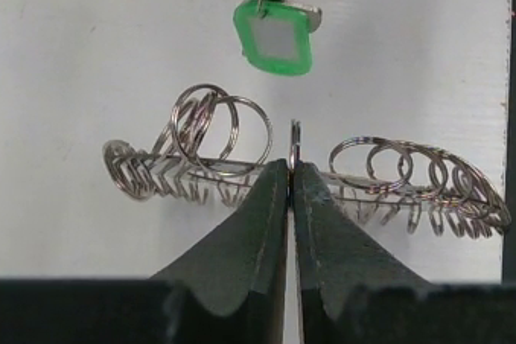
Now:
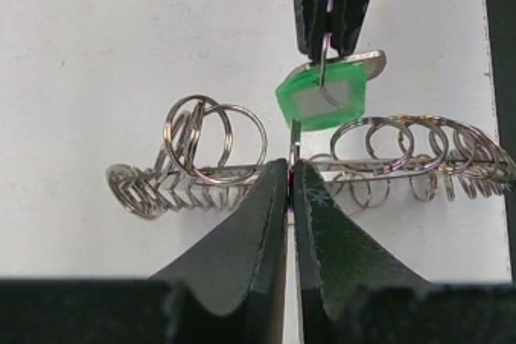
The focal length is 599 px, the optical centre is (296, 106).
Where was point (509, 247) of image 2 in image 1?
[501, 267]
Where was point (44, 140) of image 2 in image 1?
[64, 102]
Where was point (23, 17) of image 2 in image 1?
out of view
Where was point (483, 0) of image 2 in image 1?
[508, 34]
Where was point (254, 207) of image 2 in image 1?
on the gripper
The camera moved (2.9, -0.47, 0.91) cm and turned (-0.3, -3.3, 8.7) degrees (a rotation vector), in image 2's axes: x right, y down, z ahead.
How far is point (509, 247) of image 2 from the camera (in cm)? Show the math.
Same point in image 1: (501, 267)
Lens distortion: small
With the camera's turn undone = (501, 267) rotated by (0.3, 3.3, -8.7) degrees = (562, 231)
Shift in x = 562 - 509 = 53 px
Pixels from centre = 562 - 296 = 266 px
Depth = (focal length · move right - pixels from centre · move ahead) / shift = (599 · 2.9 - 266 · 0.91) / 53 = (1737.1 - 242.06) / 53 = 1495.04 / 53 = 28.2 cm
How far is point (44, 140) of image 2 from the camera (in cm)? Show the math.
Same point in image 1: (64, 102)
Lens distortion: small
With the camera's turn undone = (64, 102) rotated by (0.3, 3.3, -8.7) degrees = (105, 131)
Shift in x = 105 - 44 = 61 px
Pixels from centre = 105 - 296 = -191 px
Depth = (focal length · move right - pixels from centre · move ahead) / shift = (599 · 2.9 - (-191) · 0.91) / 61 = (1737.1 - (-173.81)) / 61 = 1910.91 / 61 = 31.3 cm
